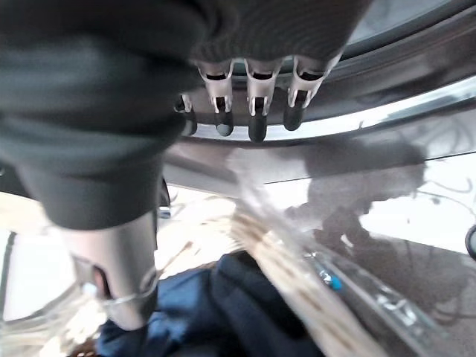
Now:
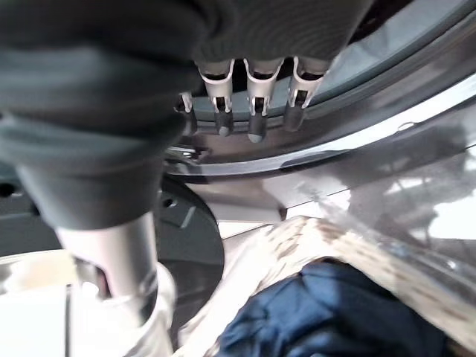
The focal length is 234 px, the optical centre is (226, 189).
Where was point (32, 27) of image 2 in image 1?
on the gripper
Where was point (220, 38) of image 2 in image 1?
on the gripper
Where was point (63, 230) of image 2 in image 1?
on the gripper
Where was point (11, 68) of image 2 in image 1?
on the gripper
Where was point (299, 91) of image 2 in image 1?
on the gripper
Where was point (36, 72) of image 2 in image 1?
on the gripper
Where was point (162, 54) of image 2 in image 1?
on the gripper
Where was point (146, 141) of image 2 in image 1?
on the gripper
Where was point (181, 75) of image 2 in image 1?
on the gripper
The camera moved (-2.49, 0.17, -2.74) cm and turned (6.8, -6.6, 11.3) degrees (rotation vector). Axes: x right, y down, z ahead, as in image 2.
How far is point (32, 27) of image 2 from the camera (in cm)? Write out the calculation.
Match in image 1: it moves with the camera, so can't triangulate
Estimated depth: about 3.6 cm
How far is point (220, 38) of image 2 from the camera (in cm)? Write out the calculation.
Match in image 1: it moves with the camera, so can't triangulate
Estimated depth: about 6.1 cm
